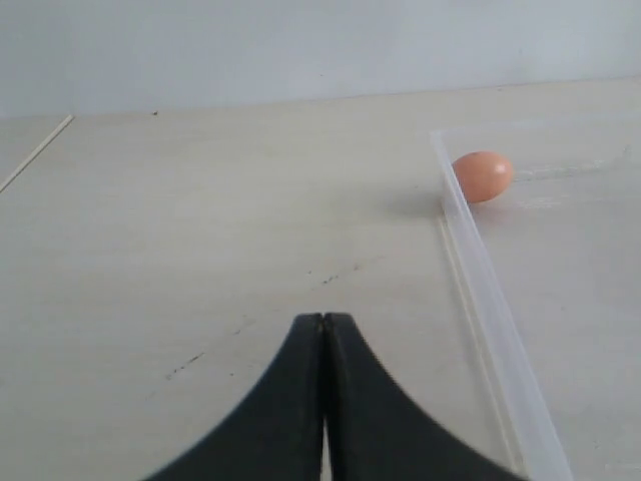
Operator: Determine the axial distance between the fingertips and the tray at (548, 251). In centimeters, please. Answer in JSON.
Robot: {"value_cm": 20.7}
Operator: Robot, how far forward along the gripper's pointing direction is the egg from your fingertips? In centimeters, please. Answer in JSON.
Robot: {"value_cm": 25.0}
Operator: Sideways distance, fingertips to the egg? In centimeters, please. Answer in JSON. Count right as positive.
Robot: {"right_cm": 11.9}
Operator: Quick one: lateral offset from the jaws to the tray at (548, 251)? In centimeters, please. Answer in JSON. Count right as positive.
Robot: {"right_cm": 15.4}
